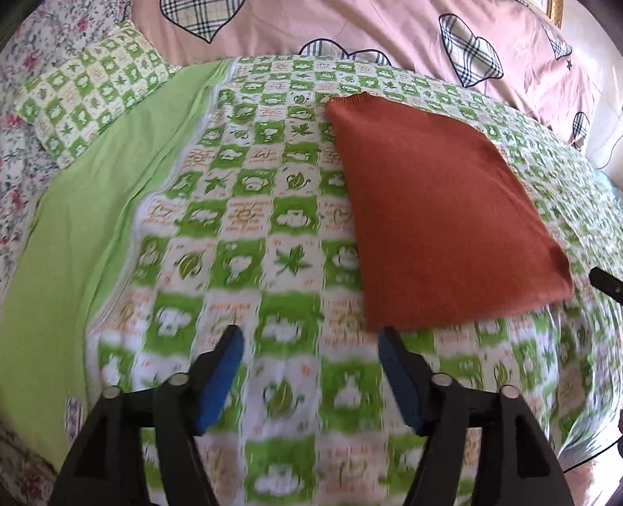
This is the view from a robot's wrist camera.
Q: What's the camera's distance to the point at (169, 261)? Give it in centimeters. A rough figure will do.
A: Around 17 centimeters.
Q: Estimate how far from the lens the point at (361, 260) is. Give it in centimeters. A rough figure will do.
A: Around 17 centimeters.
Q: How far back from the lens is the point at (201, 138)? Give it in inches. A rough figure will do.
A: Around 11 inches.
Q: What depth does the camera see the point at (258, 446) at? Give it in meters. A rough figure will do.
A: Around 0.11 meters.
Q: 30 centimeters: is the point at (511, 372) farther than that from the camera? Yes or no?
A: No.
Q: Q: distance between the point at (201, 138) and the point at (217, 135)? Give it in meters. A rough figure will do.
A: Around 0.02 meters.
